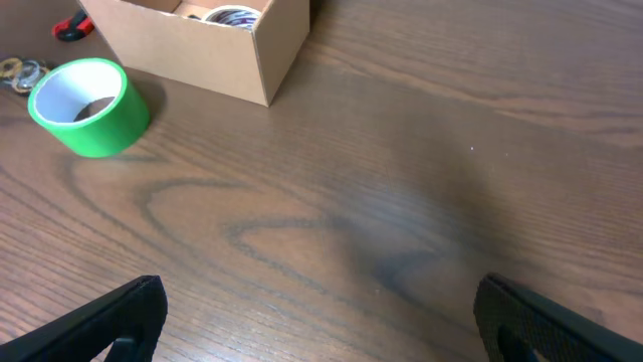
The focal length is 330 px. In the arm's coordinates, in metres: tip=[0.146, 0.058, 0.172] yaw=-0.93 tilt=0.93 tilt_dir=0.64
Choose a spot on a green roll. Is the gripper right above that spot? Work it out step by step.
Green roll: at (85, 80)
Going straight down, the gripper lands at: (320, 337)
Error right in the picture ≈ -0.246 m
Error up in the picture ≈ 0.239 m
Picture right, in the arm's axes = (cos(yaw), sin(yaw)) = (cos(-0.93), sin(-0.93)) = (0.598, -0.802)
Picture up, in the arm's axes = (-sin(yaw), cos(yaw)) = (0.802, 0.598)
Move = error right × picture right + error up × picture up = -0.246 × (0.598, -0.802) + 0.239 × (0.802, 0.598) = (0.045, 0.340) m
New position = tip + move = (0.146, 0.058) + (0.045, 0.340) = (0.191, 0.398) m
Distance to move = √(0.045² + 0.340²) = 0.343 m
Lined up (within 0.02 m)? 0.343 ≥ 0.02, so no
